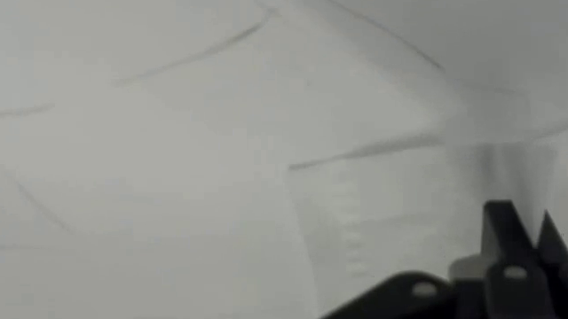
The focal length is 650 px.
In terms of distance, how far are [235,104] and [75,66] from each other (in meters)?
0.043

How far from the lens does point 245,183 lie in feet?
0.662

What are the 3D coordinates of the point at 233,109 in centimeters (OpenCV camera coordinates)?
(-1.4, -1.4, 19.3)

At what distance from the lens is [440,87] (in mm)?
190

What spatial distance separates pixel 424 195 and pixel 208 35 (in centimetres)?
8.1

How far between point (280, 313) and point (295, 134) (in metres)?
0.064

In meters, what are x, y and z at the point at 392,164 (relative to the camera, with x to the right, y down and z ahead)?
(0.034, 0.002, 0.199)

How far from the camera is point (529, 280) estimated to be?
0.118 meters

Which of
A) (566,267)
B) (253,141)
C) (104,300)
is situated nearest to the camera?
(566,267)

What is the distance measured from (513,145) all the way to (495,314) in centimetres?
10.3

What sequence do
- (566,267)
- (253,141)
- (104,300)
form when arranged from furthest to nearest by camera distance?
(104,300) > (253,141) > (566,267)

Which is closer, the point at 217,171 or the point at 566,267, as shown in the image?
the point at 566,267

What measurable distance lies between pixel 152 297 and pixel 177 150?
0.171ft

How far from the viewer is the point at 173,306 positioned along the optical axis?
0.219 m

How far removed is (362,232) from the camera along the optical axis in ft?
0.679

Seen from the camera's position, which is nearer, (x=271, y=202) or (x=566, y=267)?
(x=566, y=267)

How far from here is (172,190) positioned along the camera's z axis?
7.99 inches

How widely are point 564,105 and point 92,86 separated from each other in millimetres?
138

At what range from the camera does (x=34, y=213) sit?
0.207 metres

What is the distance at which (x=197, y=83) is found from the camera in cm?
19.1

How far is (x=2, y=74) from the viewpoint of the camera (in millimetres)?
191

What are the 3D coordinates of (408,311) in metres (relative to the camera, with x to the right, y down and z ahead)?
(0.021, 0.026, 0.110)
